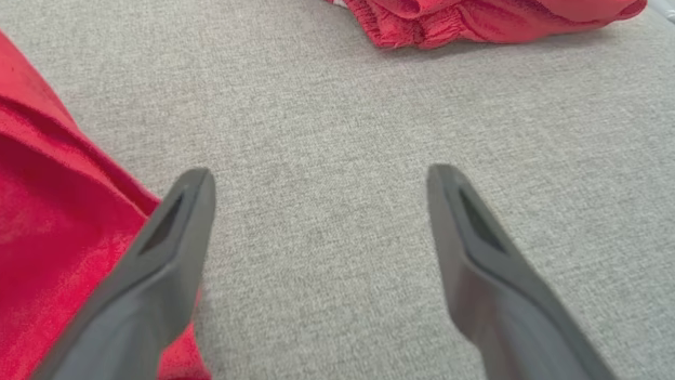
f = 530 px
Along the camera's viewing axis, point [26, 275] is 14.7 cm out.
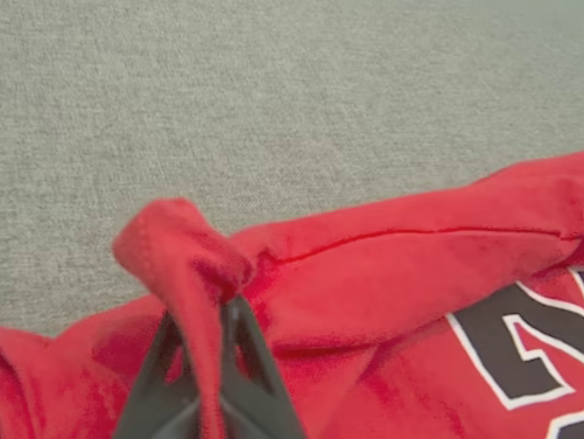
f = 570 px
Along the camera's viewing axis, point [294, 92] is 21.8 cm out.
